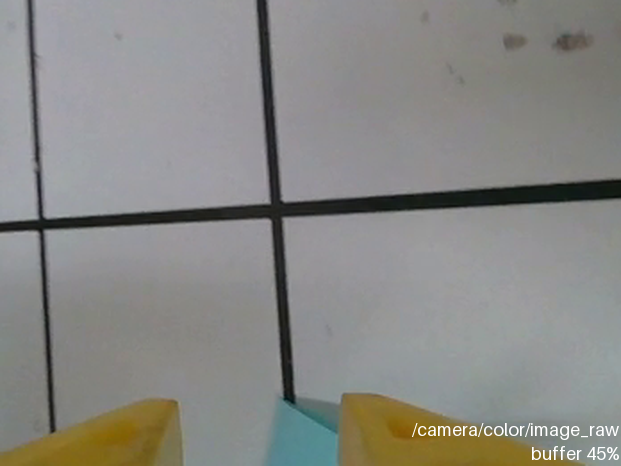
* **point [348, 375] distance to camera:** 17 cm
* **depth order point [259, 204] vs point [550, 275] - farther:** point [259, 204]
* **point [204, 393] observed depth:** 20 cm
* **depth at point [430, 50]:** 16 cm
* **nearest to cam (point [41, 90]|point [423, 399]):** point [423, 399]
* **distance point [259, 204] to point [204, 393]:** 6 cm
